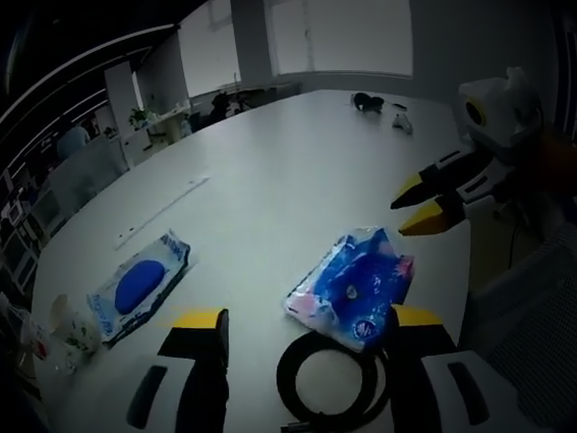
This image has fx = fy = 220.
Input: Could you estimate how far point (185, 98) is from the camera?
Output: 365.9 cm.
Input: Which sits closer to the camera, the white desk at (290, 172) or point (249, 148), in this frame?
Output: The white desk at (290, 172).
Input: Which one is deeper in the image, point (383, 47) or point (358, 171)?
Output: Point (383, 47).
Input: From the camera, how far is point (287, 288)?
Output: 24.9 cm.
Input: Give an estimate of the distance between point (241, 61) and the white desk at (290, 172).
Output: 301.6 cm.
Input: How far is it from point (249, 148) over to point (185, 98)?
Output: 429.1 cm.
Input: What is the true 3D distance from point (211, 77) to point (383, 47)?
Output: 290.0 cm.
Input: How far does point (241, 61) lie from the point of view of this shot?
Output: 248.0 cm.
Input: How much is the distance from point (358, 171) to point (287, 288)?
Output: 30.5 cm.
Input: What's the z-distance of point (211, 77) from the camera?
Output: 305.6 cm.
